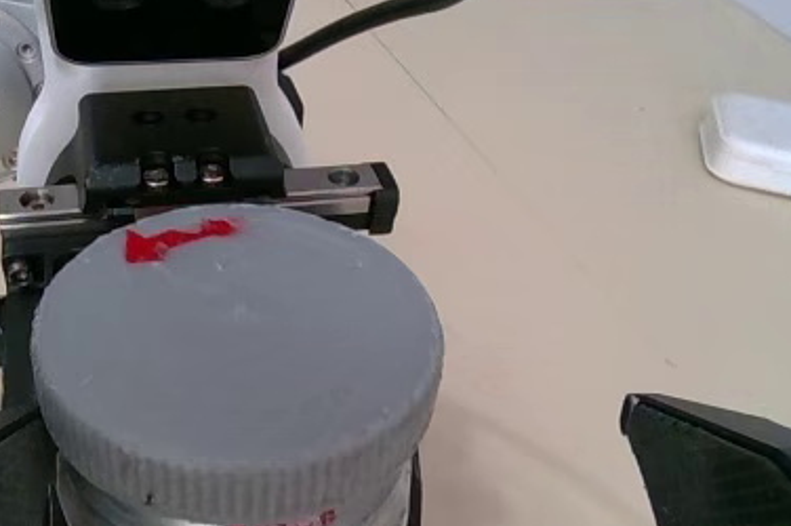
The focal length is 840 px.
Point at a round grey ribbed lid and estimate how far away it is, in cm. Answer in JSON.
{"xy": [240, 356], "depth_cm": 9.4}
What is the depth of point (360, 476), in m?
0.09
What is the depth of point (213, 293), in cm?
10.2
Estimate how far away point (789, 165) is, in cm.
50.6
